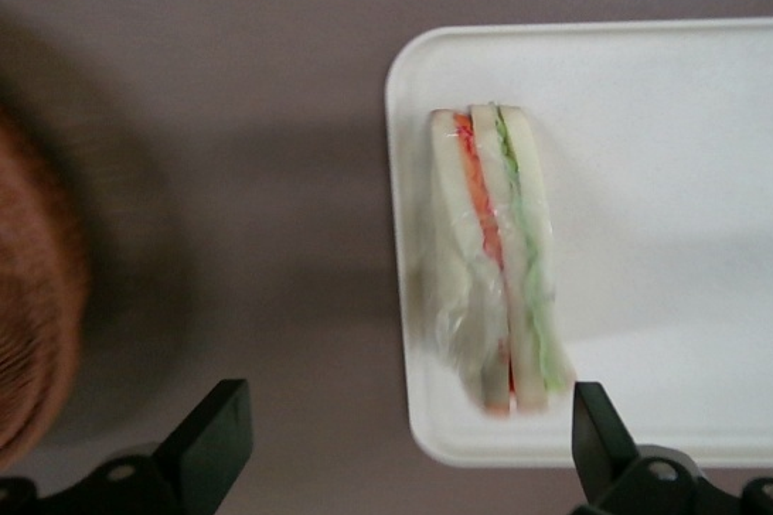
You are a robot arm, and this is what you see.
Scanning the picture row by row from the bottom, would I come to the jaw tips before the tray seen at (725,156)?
yes
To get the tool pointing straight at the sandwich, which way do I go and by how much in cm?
2.9 to the right / 0.2 up
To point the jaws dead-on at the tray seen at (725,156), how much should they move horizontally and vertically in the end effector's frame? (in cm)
15.7 to the right / 6.0 up
